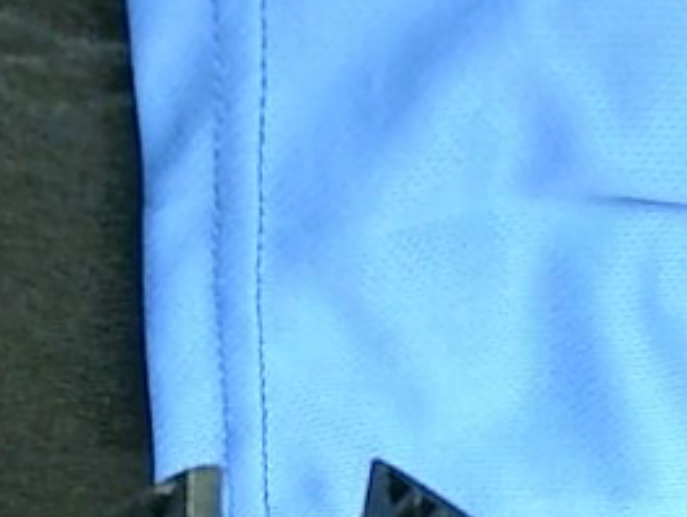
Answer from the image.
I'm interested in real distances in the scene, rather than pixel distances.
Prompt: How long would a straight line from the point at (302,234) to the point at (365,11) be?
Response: 3.4 centimeters

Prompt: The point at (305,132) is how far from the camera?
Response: 17.6 centimeters

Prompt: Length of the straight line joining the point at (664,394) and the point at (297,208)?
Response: 7.2 centimeters

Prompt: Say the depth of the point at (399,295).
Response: 18.7 centimeters

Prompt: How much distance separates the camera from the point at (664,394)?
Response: 20.2 centimeters

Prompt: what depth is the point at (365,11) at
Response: 17.6 centimeters

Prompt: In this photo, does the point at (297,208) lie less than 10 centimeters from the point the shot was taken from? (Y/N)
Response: N

